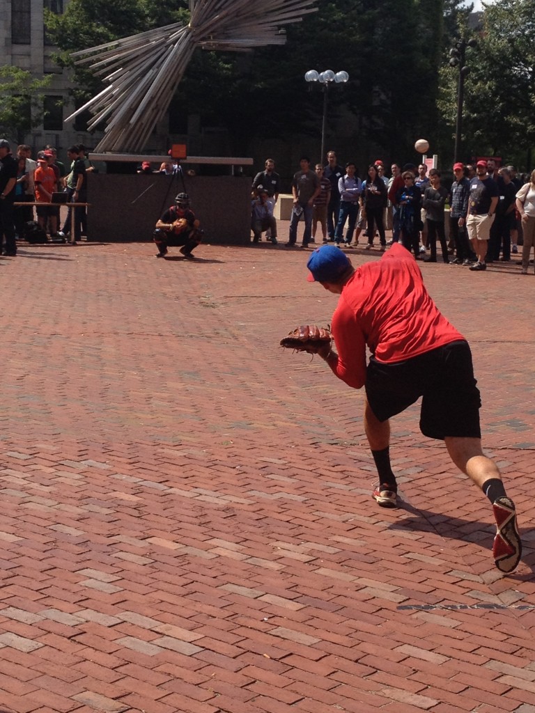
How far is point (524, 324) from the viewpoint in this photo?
1220cm

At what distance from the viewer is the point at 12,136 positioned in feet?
174

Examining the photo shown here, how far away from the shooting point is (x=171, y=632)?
4.07m

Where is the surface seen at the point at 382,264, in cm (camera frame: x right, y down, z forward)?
(59, -47, 533)

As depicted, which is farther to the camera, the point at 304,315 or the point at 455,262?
the point at 455,262

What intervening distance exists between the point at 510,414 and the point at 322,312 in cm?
518

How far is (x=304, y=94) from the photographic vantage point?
171 ft

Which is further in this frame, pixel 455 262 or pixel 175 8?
pixel 175 8

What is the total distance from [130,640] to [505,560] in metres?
1.78

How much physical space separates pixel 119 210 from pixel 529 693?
58.8ft

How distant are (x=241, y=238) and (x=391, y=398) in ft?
52.2

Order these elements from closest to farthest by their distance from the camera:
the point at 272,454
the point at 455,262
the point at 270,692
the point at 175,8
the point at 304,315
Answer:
the point at 270,692 < the point at 272,454 < the point at 304,315 < the point at 455,262 < the point at 175,8

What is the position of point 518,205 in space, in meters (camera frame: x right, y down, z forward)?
(3.94, -2.36, 16.36)

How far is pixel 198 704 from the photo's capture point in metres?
3.49

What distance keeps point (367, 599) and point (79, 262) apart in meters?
13.6

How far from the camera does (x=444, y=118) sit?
47781 millimetres

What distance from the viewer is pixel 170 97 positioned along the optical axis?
824 inches

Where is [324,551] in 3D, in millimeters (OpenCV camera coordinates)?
(277, 950, 5094)

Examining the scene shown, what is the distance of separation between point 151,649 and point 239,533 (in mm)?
1415

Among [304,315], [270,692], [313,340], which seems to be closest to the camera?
[270,692]

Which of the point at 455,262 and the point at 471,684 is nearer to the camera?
the point at 471,684

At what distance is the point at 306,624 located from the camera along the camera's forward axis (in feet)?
13.9

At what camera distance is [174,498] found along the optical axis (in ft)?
19.0
